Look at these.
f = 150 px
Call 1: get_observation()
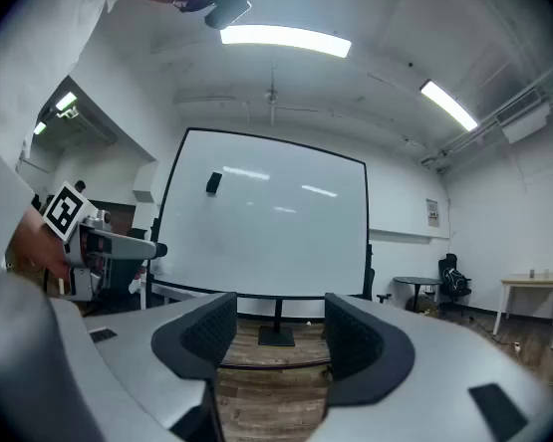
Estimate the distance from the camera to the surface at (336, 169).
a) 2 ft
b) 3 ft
b)
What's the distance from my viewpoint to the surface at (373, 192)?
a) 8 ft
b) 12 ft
a)
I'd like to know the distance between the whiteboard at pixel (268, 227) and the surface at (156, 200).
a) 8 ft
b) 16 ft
a)
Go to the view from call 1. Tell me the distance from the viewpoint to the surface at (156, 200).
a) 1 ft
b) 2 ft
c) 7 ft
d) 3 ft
c)
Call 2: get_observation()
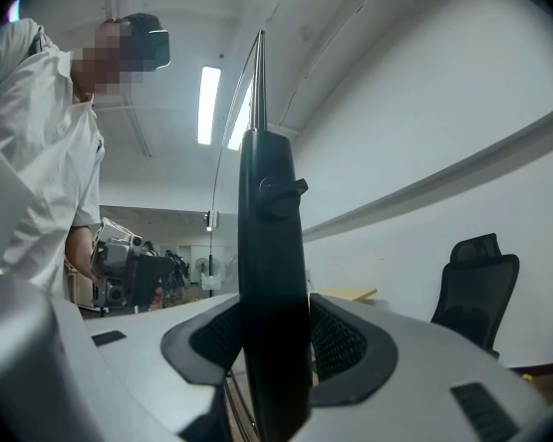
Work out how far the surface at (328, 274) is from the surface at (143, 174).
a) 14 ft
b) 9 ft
a)
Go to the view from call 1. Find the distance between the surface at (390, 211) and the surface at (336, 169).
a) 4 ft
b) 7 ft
b)
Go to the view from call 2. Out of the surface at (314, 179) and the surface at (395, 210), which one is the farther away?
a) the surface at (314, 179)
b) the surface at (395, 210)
a)
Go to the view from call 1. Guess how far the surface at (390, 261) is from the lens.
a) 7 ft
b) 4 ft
a)
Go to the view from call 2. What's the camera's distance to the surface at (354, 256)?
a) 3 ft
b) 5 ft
b)
